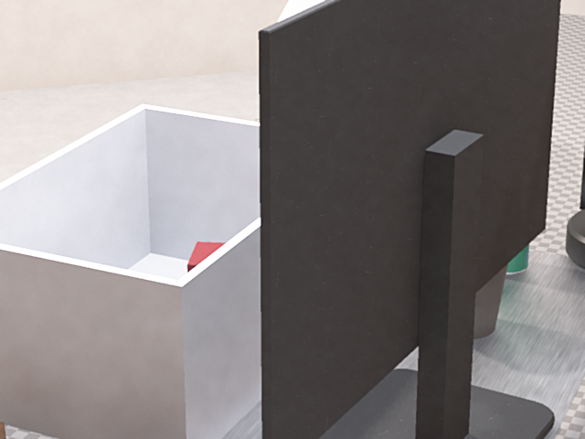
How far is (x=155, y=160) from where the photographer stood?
1659mm

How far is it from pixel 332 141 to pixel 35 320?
375 mm

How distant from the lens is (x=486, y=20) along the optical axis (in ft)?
4.142

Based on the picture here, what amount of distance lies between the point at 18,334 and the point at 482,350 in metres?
0.450

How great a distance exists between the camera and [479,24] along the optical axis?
1250 mm

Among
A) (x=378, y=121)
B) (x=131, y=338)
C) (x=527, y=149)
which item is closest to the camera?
(x=378, y=121)

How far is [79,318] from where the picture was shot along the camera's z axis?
128.9 centimetres

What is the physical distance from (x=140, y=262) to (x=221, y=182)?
133 mm

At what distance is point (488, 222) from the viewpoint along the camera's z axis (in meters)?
1.355

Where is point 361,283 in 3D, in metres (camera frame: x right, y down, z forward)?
(0.051, 0.047, 1.147)

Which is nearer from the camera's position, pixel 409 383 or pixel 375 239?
pixel 375 239

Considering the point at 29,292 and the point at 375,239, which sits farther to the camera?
the point at 29,292

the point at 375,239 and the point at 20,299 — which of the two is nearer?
the point at 375,239

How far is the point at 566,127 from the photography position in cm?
210.2

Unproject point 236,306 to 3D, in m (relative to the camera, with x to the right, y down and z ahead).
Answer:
(-0.048, 0.074, 1.329)

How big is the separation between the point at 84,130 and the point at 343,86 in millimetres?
3115

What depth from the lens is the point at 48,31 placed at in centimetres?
440.1

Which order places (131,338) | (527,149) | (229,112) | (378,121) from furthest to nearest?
(229,112) > (527,149) > (131,338) > (378,121)

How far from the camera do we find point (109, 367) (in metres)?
1.293

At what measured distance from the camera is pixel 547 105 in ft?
4.694

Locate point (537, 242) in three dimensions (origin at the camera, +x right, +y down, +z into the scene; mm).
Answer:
(273, 26, 1740)

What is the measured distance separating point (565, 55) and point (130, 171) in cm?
100.2

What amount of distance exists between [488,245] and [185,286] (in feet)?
0.950
